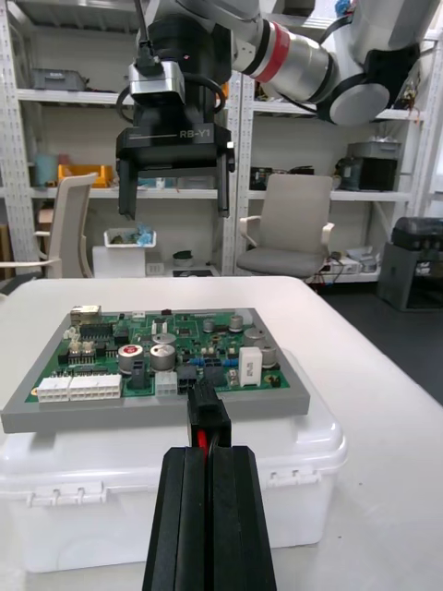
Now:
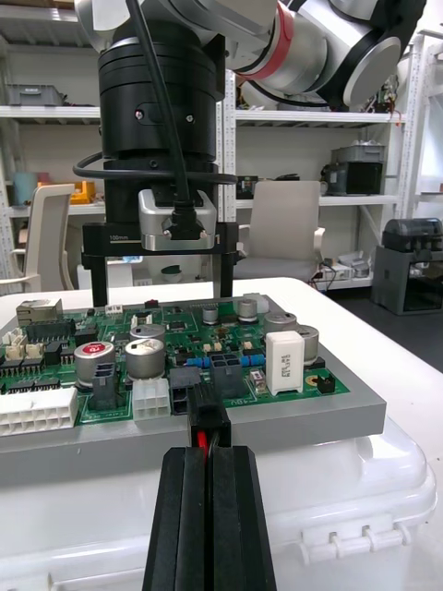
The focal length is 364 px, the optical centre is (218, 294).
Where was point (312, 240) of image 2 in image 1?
[320, 235]
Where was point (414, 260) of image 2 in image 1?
[421, 259]
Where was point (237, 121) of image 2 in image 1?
[255, 112]
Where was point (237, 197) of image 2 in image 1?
[251, 187]
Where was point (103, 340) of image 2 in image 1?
[133, 340]
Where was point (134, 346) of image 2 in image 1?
[156, 350]
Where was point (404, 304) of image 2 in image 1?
[408, 301]
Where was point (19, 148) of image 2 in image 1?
[42, 129]
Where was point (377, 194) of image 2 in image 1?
[390, 191]
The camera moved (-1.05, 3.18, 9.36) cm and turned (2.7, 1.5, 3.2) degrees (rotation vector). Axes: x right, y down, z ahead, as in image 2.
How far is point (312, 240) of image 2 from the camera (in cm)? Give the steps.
Match in image 1: (320, 235)
Lens distortion: small
Corrected for the turn = (320, 235) rotated by (-2.7, -1.5, -3.2) degrees = (306, 248)
Shift in y = 248 - 240 = 8 px, too small to triangulate
Depth by eye ≈ 238.2 cm
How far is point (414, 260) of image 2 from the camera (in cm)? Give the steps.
Match in image 1: (421, 259)
Lens distortion: small
Corrected for the turn = (421, 259) rotated by (-2.7, -1.5, -3.2) degrees = (406, 266)
Shift in x = 406 - 414 = -8 px, too small to triangulate
Depth by eye ≈ 274.1 cm
